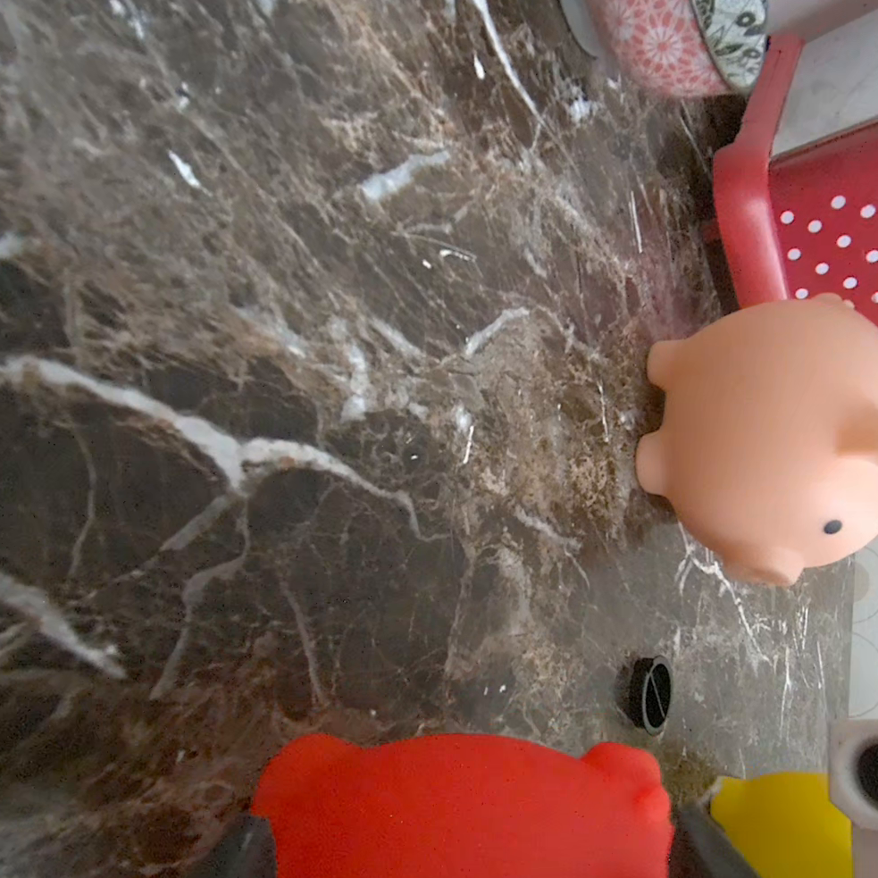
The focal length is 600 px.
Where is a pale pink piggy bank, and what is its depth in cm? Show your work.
Position in the image: (787, 460)
Edge pixels: (735, 314), (817, 566)
Size in the image = √((817 − 735)² + (566 − 314)²) = 265 px
Real size ≈ 10.9 cm
Depth = focal length × real size / size in the image = 600 × 10.9 / 265 = 24.7 cm
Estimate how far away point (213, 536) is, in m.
0.132
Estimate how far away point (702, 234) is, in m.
0.357
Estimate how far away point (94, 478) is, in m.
0.115
